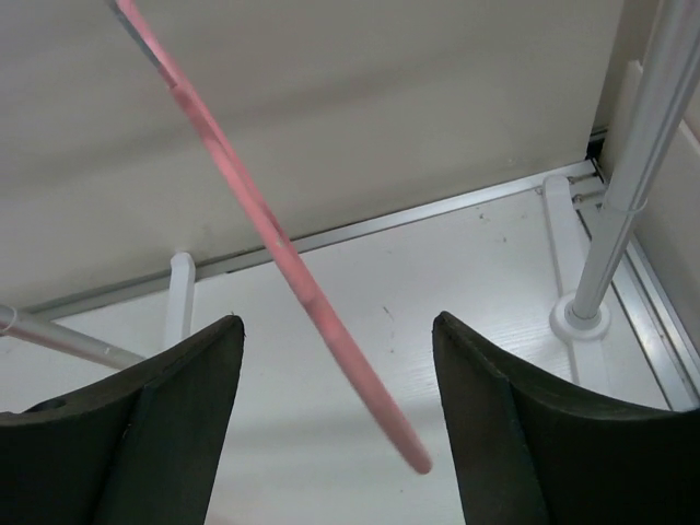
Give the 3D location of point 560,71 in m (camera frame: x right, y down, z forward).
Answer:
(0.227, -0.211, 0.466)

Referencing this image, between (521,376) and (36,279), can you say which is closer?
(521,376)

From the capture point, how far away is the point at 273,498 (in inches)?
19.57

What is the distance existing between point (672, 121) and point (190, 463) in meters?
0.243

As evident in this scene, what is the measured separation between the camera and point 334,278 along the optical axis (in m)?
0.601

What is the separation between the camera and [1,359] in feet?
2.301

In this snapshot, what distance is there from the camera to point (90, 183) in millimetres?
515

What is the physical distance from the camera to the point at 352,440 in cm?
50.2

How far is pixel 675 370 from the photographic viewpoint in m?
0.457

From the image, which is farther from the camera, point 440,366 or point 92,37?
point 92,37

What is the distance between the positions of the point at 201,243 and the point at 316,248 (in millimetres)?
174

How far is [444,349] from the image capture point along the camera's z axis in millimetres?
129

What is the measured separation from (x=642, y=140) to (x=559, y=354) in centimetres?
32.2

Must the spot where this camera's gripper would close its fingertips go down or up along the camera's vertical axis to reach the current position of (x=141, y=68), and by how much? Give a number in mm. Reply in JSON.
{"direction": "up", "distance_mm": 205}

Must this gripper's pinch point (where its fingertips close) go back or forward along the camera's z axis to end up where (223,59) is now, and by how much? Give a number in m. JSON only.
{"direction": "forward", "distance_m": 0.258}

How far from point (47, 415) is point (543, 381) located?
8.8 centimetres

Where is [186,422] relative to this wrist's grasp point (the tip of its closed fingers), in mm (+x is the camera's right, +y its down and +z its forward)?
(-32, 16, -52)

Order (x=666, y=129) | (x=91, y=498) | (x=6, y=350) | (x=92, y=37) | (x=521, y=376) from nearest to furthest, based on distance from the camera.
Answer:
(x=91, y=498) → (x=521, y=376) → (x=666, y=129) → (x=92, y=37) → (x=6, y=350)

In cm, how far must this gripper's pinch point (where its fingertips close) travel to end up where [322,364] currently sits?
41.7

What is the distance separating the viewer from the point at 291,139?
0.500 m

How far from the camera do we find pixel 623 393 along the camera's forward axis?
0.444 meters

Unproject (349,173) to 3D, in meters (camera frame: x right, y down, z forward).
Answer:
(-0.004, -0.119, 0.559)

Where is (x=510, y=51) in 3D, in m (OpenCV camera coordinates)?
(0.162, -0.219, 0.439)

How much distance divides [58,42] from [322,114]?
0.812ft

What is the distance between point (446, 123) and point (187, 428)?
1.583 ft

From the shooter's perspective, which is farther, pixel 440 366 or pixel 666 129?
pixel 666 129

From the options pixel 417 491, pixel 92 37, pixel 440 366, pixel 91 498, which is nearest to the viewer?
pixel 91 498
